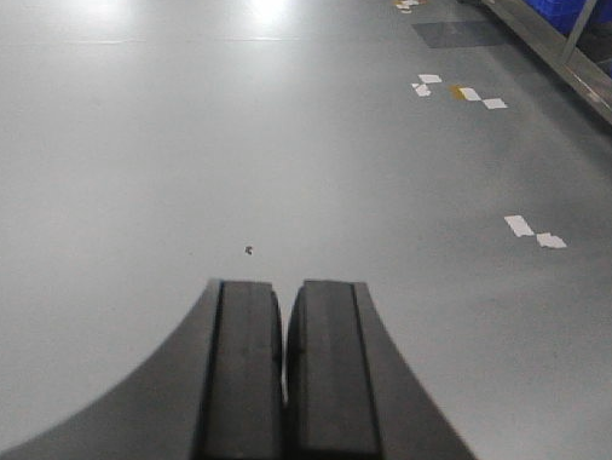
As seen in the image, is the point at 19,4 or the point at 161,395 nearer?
the point at 161,395

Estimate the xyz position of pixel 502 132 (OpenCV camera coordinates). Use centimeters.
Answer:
(58.3, -29.2, 180.8)

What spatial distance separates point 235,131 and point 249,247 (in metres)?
0.446

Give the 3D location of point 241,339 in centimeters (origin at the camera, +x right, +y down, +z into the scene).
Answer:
(-1.1, 1.9, 10.5)

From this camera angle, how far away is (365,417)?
88 mm

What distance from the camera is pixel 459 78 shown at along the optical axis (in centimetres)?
200.0

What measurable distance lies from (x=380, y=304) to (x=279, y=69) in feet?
3.132

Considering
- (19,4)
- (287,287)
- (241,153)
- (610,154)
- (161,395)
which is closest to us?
(161,395)

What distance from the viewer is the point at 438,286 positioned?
1.370 metres

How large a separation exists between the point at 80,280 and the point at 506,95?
4.682 ft

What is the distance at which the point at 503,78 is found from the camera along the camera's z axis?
6.646ft

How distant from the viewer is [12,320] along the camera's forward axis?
1.196 m

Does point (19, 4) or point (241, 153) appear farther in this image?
point (19, 4)

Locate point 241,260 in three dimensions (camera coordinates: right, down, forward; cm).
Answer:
(-14.8, 7.0, 135.8)

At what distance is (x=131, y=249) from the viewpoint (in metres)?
1.348

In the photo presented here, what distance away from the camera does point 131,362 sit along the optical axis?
116.0 cm

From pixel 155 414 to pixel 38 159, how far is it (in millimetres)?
1616

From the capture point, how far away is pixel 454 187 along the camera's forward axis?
1614 millimetres

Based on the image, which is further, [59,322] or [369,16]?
[369,16]

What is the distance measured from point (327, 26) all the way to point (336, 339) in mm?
2209

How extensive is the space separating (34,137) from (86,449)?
1700mm

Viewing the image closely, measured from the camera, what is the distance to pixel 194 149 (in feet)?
5.296

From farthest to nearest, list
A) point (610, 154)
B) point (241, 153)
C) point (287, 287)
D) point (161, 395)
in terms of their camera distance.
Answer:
1. point (610, 154)
2. point (241, 153)
3. point (287, 287)
4. point (161, 395)
